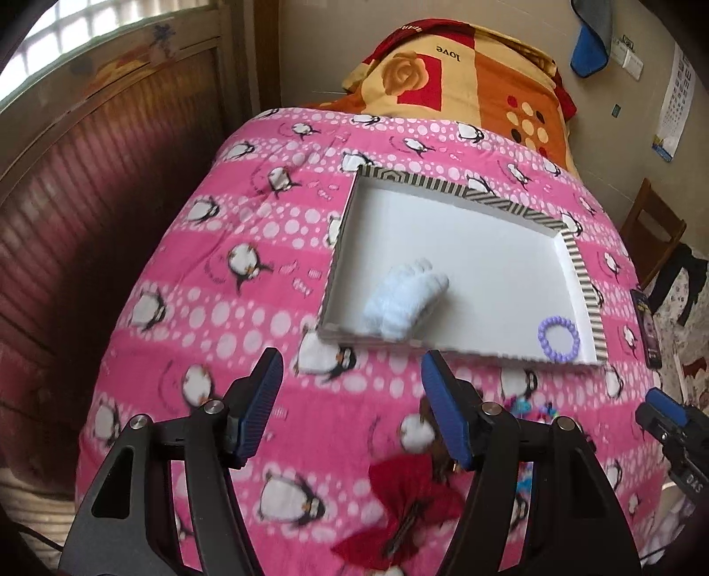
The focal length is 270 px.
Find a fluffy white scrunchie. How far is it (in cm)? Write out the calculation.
Location: (406, 299)
Endpoints: (379, 284), (421, 317)
Apparent span = √((421 - 379)² + (317 - 284)²) = 53 px
True span ≈ 4.5 cm
Distance = focal length × true span / apparent span = 270 × 4.5 / 53 = 22.9 cm
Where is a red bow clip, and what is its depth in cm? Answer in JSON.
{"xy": [410, 501], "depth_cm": 14.4}
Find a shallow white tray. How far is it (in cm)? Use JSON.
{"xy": [488, 248], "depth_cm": 31.1}
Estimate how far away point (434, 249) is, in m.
0.301
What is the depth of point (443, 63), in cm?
40.5
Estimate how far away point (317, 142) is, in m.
0.386
